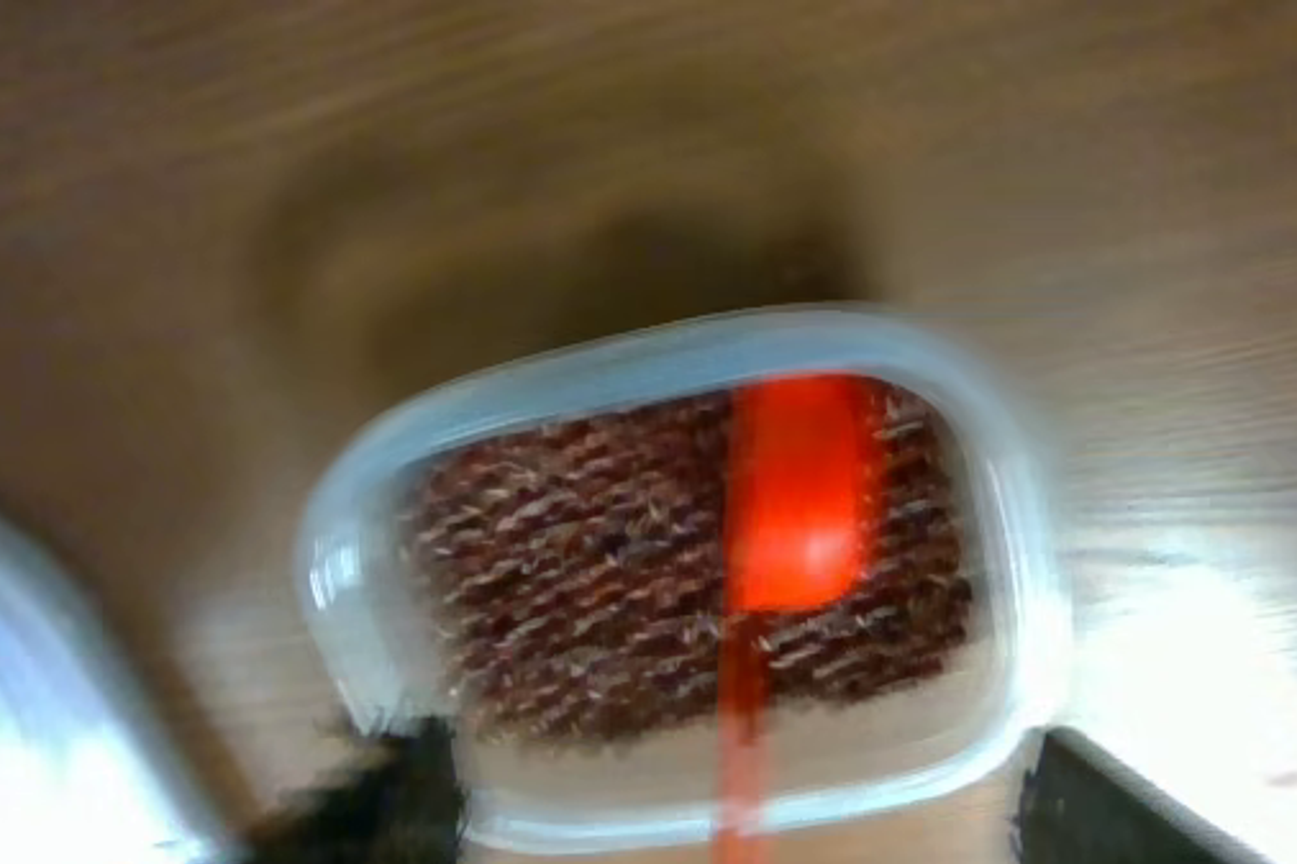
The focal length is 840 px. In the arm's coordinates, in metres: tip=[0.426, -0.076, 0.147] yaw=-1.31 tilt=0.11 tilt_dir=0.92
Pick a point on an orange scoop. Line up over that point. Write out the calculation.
Orange scoop: at (801, 498)
Spot straight below the gripper: (784, 467)
Error right in the image ≈ 0.003 m
Error up in the image ≈ -0.007 m
Image right, in the arm's axes = (cos(yaw), sin(yaw)) = (cos(-1.31), sin(-1.31)) = (0.258, -0.966)
Image up, in the arm's axes = (-sin(yaw), cos(yaw)) = (0.966, 0.258)
Move = error right * image right + error up * image up = 0.003 * (0.258, -0.966) + (-0.007) * (0.966, 0.258) = (-0.006, -0.005) m
New position = tip + move = (0.426, -0.076) + (-0.006, -0.005) = (0.420, -0.081) m
Length of the move = sqrt((-0.006)^2 + (-0.005)^2) = 0.008 m
Lined up before moving (within 0.02 m)? 0.008 < 0.02, so yes
